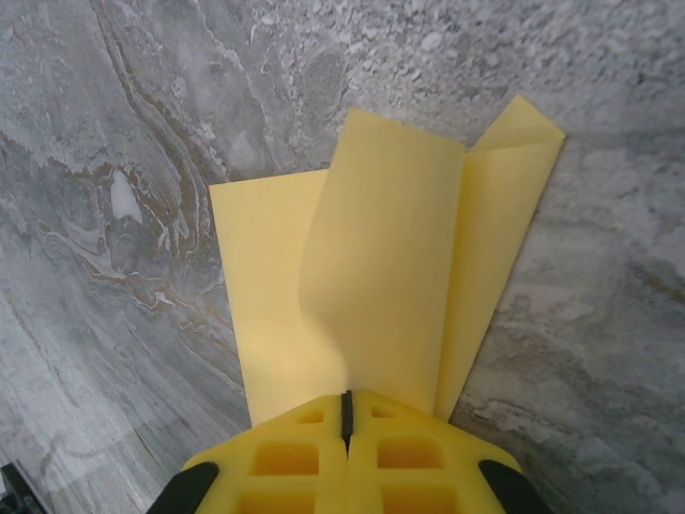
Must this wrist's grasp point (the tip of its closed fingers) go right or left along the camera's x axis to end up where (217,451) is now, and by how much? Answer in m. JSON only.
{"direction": "left", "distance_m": 0.021}

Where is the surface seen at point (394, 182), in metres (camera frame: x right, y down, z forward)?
(0.009, -0.013, 0.075)

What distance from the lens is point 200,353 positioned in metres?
0.135

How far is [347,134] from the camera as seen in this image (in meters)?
0.079

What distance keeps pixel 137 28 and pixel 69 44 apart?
0.160 ft

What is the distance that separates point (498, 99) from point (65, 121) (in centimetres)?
16.7

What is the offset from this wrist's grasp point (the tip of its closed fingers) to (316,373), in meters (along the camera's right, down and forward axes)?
(-0.008, -0.008, 0.007)

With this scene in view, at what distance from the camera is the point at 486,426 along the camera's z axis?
0.075m

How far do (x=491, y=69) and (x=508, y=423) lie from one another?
5.8 centimetres

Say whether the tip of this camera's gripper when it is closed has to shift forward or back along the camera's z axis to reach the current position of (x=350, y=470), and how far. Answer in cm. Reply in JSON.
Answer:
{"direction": "back", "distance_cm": 3.2}

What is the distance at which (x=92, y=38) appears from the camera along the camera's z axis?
133 mm

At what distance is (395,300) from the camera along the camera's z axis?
8.0 centimetres

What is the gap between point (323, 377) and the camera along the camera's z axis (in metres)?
0.099

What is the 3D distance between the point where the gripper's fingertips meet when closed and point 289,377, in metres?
0.021

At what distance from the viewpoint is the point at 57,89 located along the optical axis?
0.159m

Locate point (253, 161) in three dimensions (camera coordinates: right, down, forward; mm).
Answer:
(-21, -23, 98)

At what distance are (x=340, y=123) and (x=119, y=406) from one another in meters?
0.184

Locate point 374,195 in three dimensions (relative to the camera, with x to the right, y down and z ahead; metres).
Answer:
(0.006, -0.012, 0.078)

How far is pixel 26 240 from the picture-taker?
232 mm

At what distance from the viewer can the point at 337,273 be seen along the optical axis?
87 millimetres

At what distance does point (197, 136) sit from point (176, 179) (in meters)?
0.017

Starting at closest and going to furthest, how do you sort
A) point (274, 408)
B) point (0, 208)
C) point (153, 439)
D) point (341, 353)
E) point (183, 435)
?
point (341, 353), point (274, 408), point (183, 435), point (153, 439), point (0, 208)

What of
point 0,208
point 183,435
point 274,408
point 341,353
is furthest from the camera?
point 0,208

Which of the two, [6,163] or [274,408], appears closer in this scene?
[274,408]

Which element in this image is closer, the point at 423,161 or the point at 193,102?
the point at 423,161

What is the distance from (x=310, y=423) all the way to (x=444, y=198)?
47 mm
